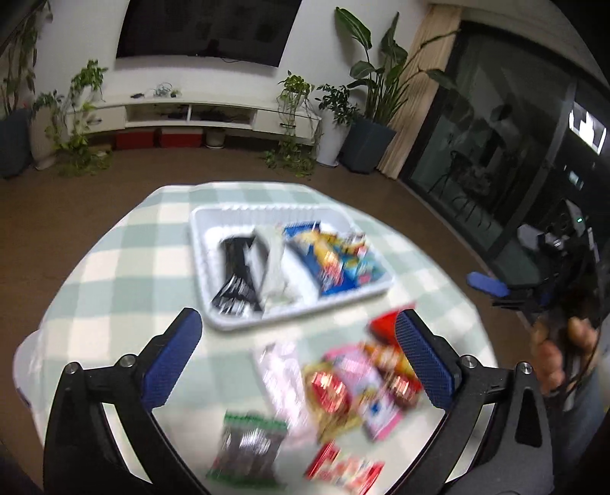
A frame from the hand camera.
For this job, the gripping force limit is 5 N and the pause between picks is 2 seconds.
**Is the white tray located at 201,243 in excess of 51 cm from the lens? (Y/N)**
N

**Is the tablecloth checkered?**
Yes, it is checkered.

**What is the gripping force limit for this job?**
The gripping force limit is 5 N.

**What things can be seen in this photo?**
There is a table with a checkered cloth, a white tray, assorted colourful packets, gripper jaws, a hand holding a dark device, potted plants, a low white cabinet, a wall-mounted screen and a glass door.

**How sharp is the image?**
Somewhat soft and blurry.

